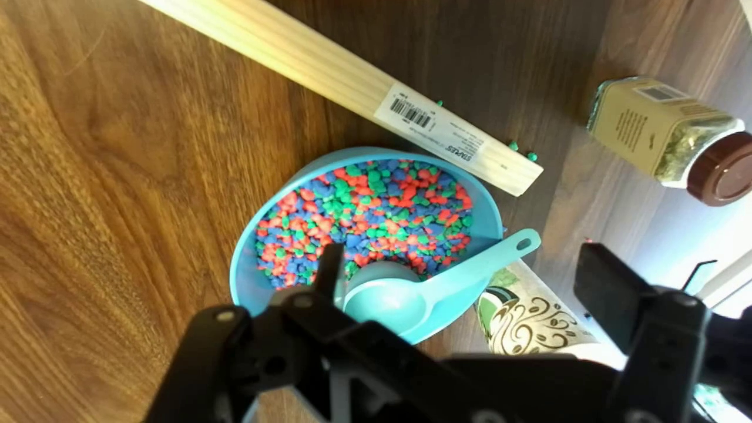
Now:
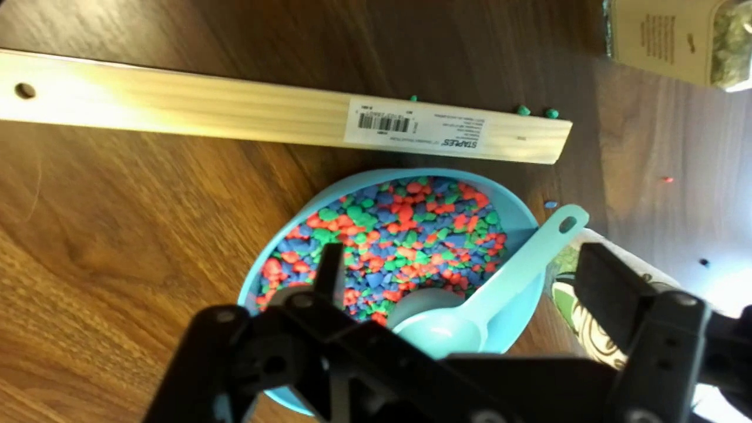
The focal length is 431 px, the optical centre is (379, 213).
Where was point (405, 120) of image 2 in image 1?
[427, 117]
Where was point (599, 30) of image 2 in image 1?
[587, 106]
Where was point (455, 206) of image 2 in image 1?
[446, 200]
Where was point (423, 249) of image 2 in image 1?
[405, 227]
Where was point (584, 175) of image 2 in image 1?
[534, 214]
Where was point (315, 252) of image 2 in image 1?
[327, 199]
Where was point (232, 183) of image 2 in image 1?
[266, 114]
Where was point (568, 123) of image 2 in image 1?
[540, 169]
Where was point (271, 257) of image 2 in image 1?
[293, 191]
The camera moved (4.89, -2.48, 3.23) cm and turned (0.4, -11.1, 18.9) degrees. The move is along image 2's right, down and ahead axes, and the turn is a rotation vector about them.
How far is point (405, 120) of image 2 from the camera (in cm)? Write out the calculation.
Match in image 1: (427, 117)
Lens distortion: small
Without the rotation = (427, 117) rotated by (-0.4, 11.1, -18.9) degrees = (478, 92)
Disparity in x = 478 − 405 = 73 px
Pixels from centre = 478 − 379 = 99 px
Depth = (focal length × move right − pixels from centre × move ahead) / disparity = (431 × 4.89 − 99 × 3.23) / 73 = (2107.59 − 319.77) / 73 = 1787.82 / 73 = 24.5 cm
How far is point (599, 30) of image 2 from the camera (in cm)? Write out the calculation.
Match in image 1: (587, 106)
Lens distortion: small
Without the rotation = (587, 106) rotated by (-0.4, 11.1, -18.9) degrees = (646, 14)
Disparity in x = 646 − 599 = 47 px
Pixels from centre = 646 − 379 = 267 px
Depth = (focal length × move right − pixels from centre × move ahead) / disparity = (431 × 4.89 − 267 × 3.23) / 47 = (2107.59 − 862.41) / 47 = 1245.18 / 47 = 26.5 cm
